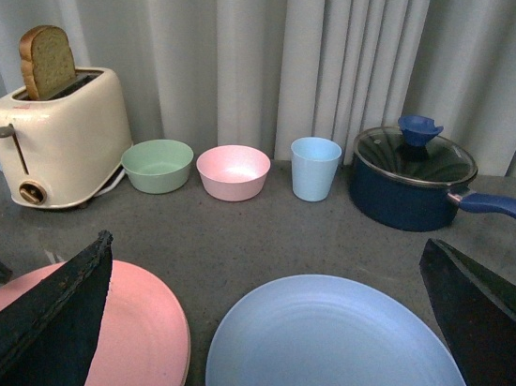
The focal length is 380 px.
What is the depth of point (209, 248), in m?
0.489
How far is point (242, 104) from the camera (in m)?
0.633
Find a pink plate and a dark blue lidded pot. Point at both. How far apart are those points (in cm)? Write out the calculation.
Pink plate: pixel (134, 325), depth ≈ 37.6 cm
Dark blue lidded pot: pixel (413, 175), depth ≈ 48.4 cm
Offset across the image ≈ 36.6 cm
Depth offset = 48.4 − 37.6 = 10.8 cm
Straight-line distance = √(offset across the image² + depth offset²) = √(36.6² + 10.8²) = 38.2 cm
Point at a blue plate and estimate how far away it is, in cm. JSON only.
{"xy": [336, 334], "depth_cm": 37.9}
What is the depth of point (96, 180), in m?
0.564
